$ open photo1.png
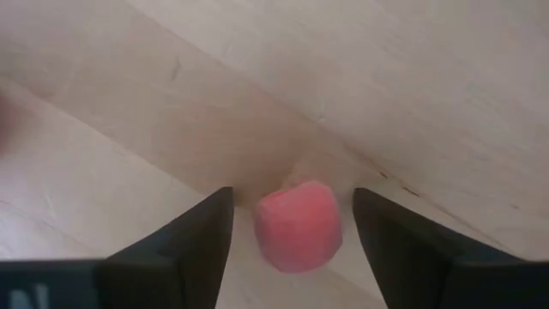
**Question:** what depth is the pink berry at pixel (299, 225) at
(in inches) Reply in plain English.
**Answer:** Roughly 4.6 inches from the viewpoint.

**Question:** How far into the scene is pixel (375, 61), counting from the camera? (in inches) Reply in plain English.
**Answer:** I'd estimate 3.9 inches.

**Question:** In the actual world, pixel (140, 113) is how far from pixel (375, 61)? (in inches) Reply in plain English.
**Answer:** About 3.5 inches, straight-line.

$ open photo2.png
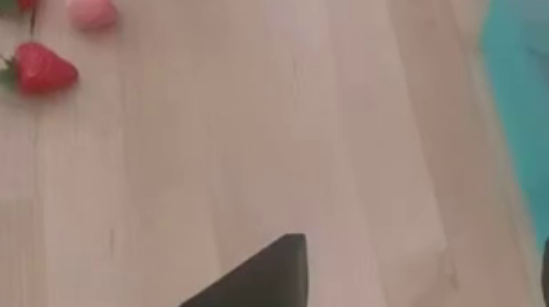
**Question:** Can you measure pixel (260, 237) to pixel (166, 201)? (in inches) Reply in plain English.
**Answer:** It's about 2.4 inches.

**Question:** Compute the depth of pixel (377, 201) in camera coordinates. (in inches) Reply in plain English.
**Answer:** Close to 14.5 inches.

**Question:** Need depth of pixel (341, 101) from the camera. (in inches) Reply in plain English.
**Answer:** Around 15.6 inches.

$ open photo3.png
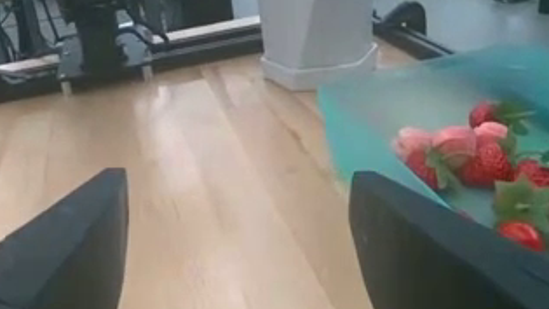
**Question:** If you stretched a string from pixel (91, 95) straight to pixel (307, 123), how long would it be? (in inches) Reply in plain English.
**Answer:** It comes to 11.6 inches.

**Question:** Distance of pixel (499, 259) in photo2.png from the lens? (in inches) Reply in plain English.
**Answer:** Around 13.8 inches.

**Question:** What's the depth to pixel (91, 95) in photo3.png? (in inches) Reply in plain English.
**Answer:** Looks like 27.1 inches.

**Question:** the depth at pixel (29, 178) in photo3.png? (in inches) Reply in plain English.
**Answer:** Somewhere near 20.0 inches.

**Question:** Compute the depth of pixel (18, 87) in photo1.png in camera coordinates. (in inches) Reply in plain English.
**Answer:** I'd say 4.1 inches.

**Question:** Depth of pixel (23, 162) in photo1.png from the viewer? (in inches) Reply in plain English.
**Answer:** About 4.3 inches from the camera.

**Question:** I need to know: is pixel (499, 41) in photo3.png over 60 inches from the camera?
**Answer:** yes

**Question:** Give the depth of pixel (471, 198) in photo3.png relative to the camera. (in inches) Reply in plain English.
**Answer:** The depth is 16.7 inches.

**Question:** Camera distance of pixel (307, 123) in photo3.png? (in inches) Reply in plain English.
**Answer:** 22.0 inches, roughly.

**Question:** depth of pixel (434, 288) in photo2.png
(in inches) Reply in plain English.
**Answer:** The camera is 13.6 inches from pixel (434, 288) in photo2.png.

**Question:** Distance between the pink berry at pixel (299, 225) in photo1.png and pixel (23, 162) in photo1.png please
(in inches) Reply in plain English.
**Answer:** Around 4.5 inches, point to point.

